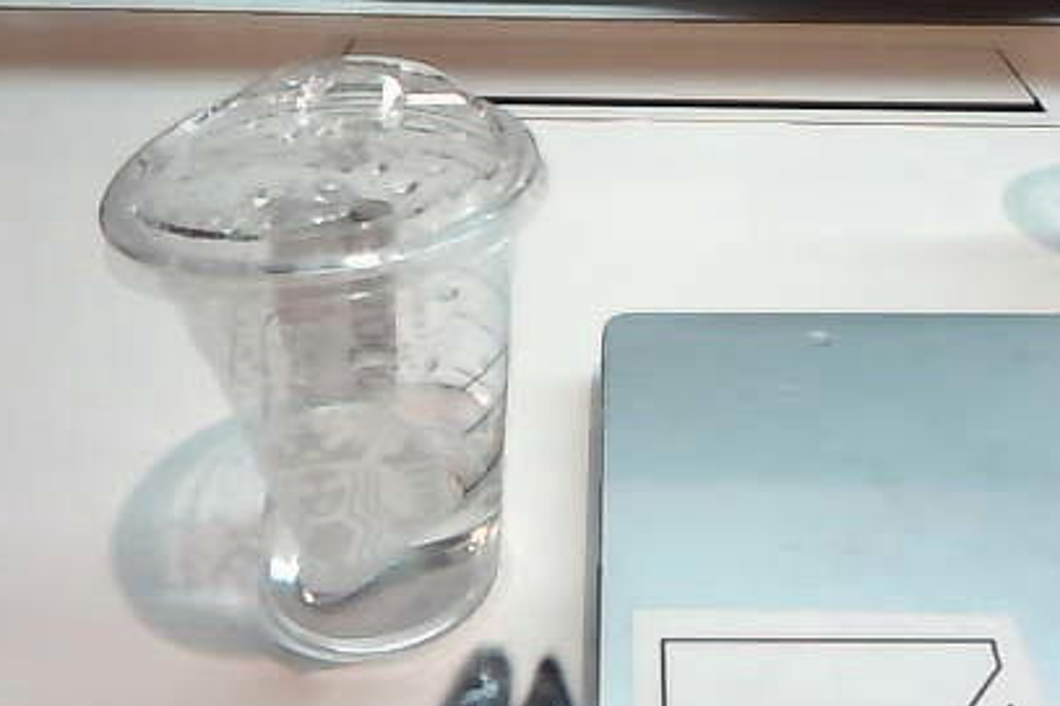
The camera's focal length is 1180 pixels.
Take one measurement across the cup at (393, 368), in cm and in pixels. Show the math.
Real span ≈ 14.4 cm
Opposite edges: (273, 77), (486, 592)
Span in pixels = √((486 − 273)² + (592 − 77)²) = 557 px
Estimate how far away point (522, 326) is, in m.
0.428
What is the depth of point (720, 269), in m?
0.467
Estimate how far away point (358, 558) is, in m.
0.275
